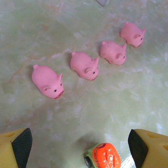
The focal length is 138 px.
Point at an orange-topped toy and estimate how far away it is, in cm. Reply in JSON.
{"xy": [103, 156], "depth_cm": 14.2}
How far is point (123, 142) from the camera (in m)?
0.19
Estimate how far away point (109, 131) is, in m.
0.19
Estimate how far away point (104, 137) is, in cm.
18.6
